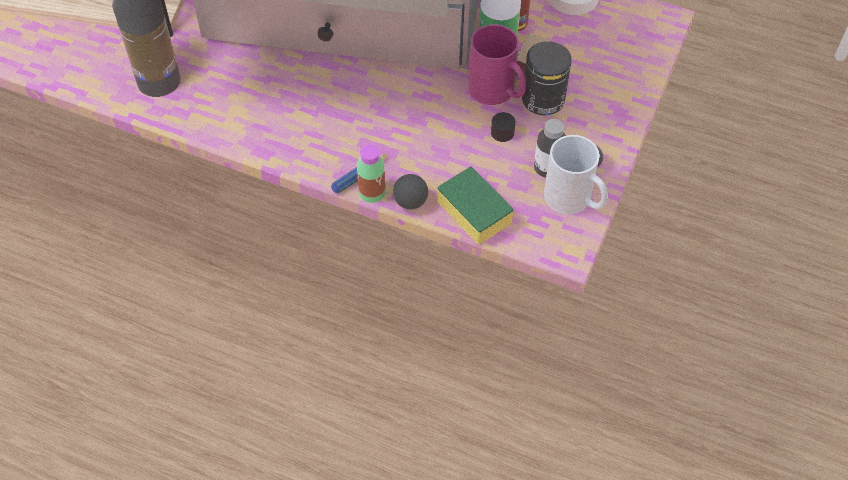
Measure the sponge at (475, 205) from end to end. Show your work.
Physical size ≈ 11.5 cm
Edges: (450, 179), (499, 230)
Size in the image = √((499 − 450)² + (230 − 179)²) = 71 px
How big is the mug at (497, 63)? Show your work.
Physical size ≈ 13.3 cm
Edges: (497, 25), (497, 104)
Size in the image = 104 − 25 = 79 px
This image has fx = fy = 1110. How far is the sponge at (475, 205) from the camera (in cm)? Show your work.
Depth = focal length × physical size ÷ size in the image = 1110 × 11.5 ÷ 71 = 179.8 cm
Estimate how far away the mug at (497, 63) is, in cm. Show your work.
Depth = focal length × physical size ÷ size in the image = 1110 × 13.3 ÷ 79 = 186.9 cm
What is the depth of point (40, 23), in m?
2.010
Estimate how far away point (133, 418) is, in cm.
233.8
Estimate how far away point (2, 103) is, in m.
2.819
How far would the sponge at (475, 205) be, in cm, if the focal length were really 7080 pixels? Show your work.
Depth = focal length × physical size ÷ size in the image = 7080 × 11.5 ÷ 71 = 1146.8 cm
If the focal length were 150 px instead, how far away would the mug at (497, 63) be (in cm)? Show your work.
Depth = focal length × physical size ÷ size in the image = 150 × 13.3 ÷ 79 = 25.3 cm
